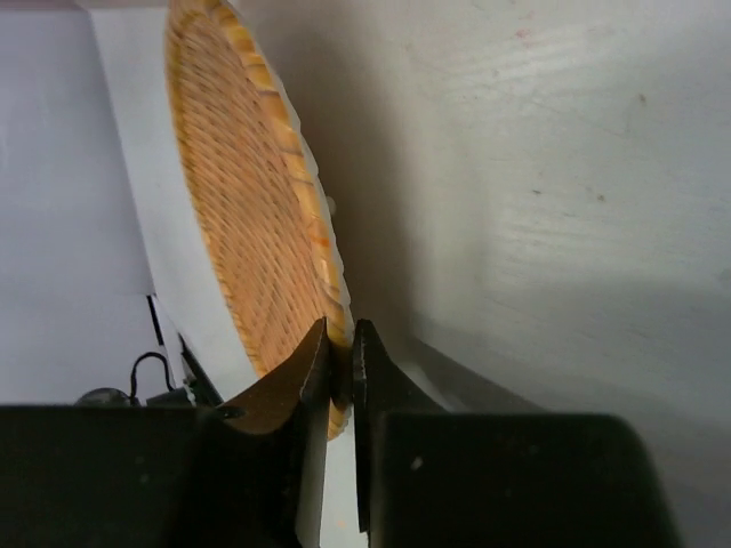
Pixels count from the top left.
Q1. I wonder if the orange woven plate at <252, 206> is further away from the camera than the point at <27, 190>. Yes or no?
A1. No.

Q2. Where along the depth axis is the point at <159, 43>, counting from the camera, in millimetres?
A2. 326 millimetres.

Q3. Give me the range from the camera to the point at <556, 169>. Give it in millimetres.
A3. 88 millimetres.

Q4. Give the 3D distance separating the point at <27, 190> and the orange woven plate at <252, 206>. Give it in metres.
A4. 0.628 metres.

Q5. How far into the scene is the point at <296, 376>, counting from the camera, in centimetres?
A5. 9.5 centimetres.

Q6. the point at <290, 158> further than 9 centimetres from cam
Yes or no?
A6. Yes.

